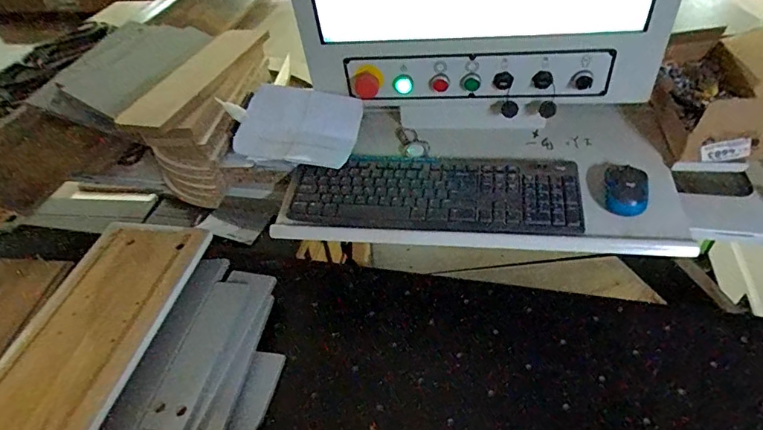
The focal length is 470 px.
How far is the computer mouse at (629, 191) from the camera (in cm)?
68.4
